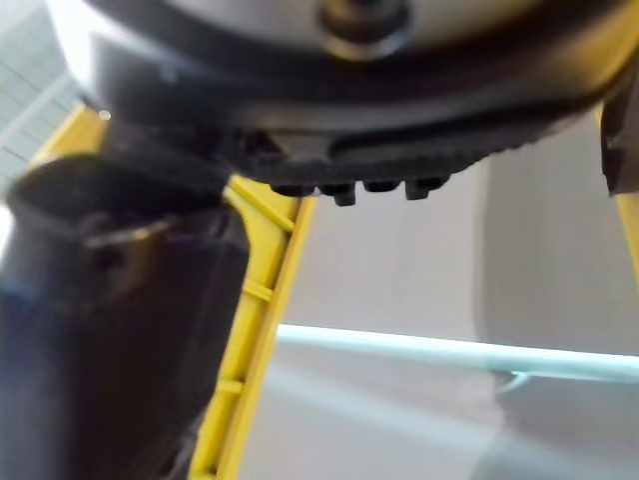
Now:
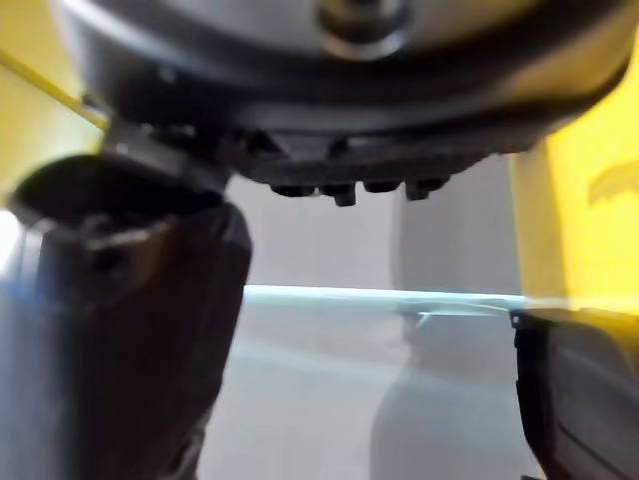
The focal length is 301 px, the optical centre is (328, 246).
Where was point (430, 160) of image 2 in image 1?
on the gripper
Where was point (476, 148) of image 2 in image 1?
on the gripper
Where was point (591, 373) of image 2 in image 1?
out of view
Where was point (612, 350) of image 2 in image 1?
out of view
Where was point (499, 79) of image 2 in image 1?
on the gripper
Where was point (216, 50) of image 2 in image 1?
on the gripper
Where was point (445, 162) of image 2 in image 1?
on the gripper
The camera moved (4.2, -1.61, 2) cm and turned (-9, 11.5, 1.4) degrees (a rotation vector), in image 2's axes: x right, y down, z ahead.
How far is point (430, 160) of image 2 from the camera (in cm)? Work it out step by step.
Match in image 1: it moves with the camera, so can't triangulate
Depth ≈ 6.6 cm
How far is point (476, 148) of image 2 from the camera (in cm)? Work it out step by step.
Match in image 1: it moves with the camera, so can't triangulate
Depth ≈ 6.1 cm
